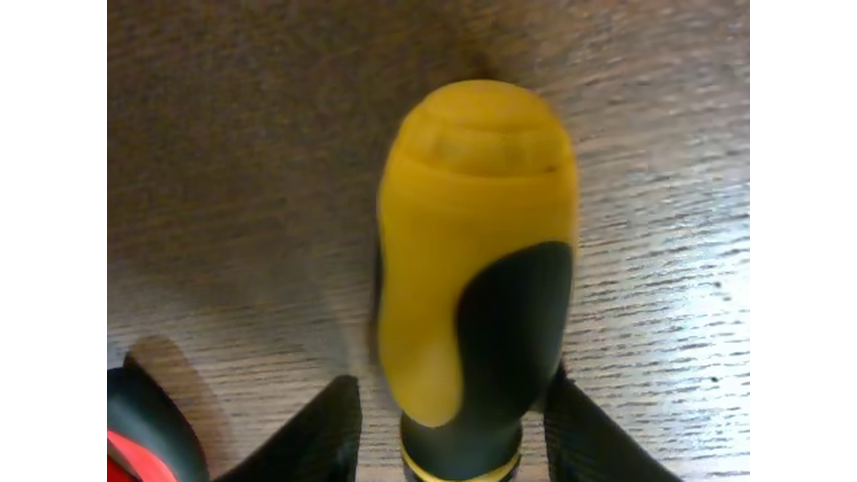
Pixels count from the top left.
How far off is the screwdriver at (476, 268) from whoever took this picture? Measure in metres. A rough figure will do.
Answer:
approx. 0.07 m
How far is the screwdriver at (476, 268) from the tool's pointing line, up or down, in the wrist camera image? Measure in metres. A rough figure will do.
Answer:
up 0.04 m
